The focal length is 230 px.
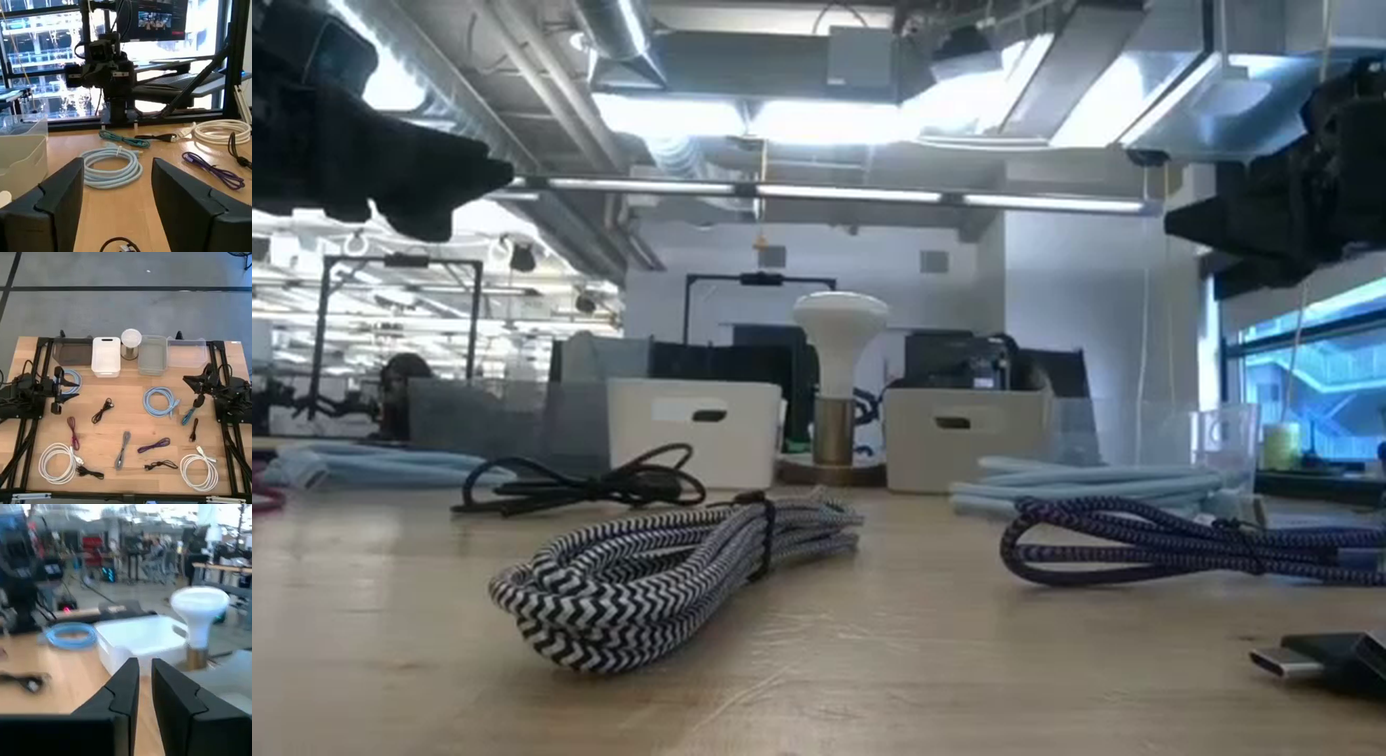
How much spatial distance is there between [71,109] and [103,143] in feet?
9.72

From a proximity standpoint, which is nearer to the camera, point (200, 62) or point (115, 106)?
point (115, 106)

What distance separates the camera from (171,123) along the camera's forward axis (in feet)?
2.54

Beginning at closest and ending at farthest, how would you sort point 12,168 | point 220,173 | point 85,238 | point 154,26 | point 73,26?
point 85,238
point 12,168
point 220,173
point 154,26
point 73,26

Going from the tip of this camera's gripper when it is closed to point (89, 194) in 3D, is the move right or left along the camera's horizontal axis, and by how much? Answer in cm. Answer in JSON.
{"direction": "left", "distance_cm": 6.4}

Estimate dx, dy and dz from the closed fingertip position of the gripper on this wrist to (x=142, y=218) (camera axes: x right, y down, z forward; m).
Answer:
(0.029, 0.123, 0.243)

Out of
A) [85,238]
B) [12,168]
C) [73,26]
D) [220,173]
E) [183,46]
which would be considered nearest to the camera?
[85,238]

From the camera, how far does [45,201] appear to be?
0.06 m

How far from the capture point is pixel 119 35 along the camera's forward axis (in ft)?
2.11

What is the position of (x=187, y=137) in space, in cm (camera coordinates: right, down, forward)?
(16.8, 3.3, 66.0)

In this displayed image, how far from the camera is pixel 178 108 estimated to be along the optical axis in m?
0.85

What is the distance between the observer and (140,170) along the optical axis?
48.7 cm

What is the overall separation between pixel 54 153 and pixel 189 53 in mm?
3338

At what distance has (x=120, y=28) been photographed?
1072mm

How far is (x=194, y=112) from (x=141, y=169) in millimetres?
410

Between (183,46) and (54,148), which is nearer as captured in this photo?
(54,148)

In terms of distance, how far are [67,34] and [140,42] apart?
7.666 feet

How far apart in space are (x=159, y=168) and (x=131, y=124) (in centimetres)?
66.4

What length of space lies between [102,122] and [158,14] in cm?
81.1

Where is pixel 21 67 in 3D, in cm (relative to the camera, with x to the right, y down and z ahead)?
(-155.7, -87.3, 320.3)

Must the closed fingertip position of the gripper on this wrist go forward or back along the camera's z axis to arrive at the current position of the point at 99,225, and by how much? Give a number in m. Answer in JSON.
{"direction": "forward", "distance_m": 0.230}

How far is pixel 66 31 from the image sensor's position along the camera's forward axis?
3156 millimetres

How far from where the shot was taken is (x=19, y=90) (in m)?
2.12

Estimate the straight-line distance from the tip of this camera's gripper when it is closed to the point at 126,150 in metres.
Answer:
0.45

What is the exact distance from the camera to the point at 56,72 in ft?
10.83

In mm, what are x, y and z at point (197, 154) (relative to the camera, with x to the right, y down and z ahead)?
(156, 65, 528)
